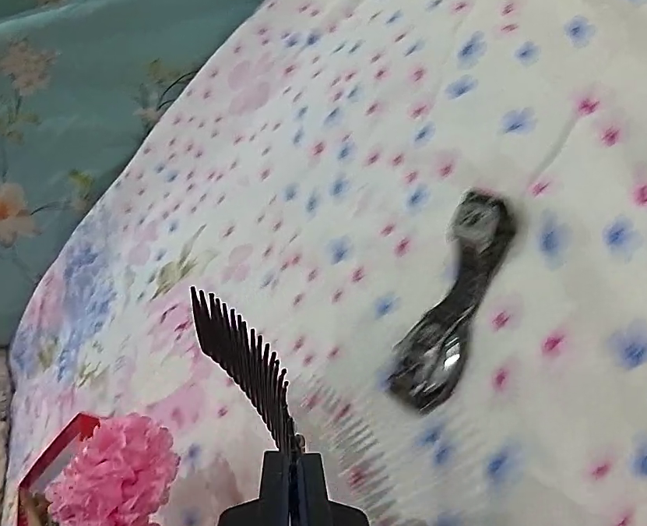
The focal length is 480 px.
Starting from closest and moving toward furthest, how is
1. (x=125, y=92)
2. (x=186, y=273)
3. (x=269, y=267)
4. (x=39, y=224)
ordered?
(x=269, y=267) < (x=186, y=273) < (x=125, y=92) < (x=39, y=224)

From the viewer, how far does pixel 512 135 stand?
18.7 centimetres

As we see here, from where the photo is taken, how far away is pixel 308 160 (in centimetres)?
31.7

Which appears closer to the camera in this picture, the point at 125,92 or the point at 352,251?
the point at 352,251

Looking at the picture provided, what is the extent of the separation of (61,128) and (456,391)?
1.591ft

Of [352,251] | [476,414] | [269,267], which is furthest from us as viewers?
[269,267]

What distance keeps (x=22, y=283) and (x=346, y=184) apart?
54.7cm

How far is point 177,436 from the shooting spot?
0.293 meters

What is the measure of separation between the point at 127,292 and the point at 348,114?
290 mm

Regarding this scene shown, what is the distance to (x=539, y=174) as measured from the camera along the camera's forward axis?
170mm

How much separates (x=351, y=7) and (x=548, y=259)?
0.299m

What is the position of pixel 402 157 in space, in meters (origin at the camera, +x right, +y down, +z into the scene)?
(0.040, -0.054, 0.241)

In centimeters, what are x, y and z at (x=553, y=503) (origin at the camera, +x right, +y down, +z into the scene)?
(6.7, 6.5, 11.3)

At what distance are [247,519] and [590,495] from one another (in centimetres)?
9.2

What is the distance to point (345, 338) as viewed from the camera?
224mm

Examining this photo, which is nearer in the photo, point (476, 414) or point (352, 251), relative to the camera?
point (476, 414)

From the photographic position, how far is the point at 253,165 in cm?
38.6

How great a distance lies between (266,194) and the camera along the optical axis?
35.4 centimetres

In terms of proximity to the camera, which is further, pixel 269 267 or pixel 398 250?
pixel 269 267

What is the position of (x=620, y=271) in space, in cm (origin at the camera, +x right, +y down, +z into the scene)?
(9.3, -0.1, 12.9)

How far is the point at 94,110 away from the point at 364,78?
31.4 cm

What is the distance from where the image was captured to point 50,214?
52.3 centimetres

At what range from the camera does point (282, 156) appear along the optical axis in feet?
1.151
